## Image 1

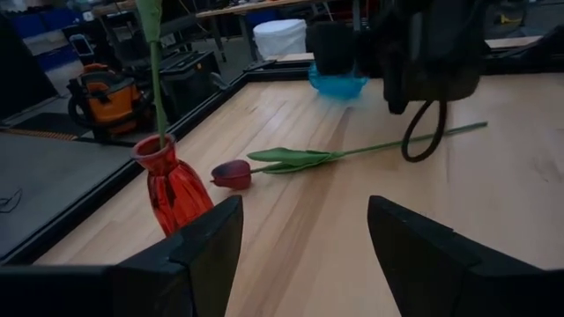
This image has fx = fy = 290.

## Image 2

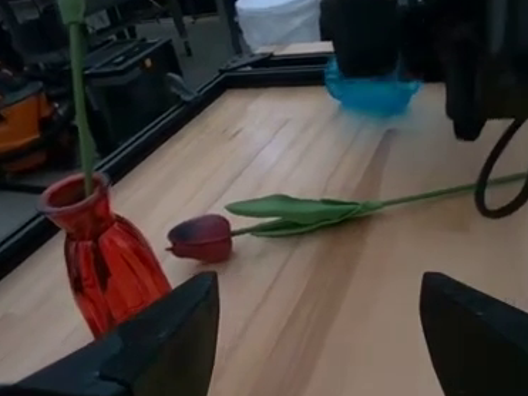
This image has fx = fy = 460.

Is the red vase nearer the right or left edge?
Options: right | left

left

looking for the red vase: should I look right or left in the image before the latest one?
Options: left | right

left

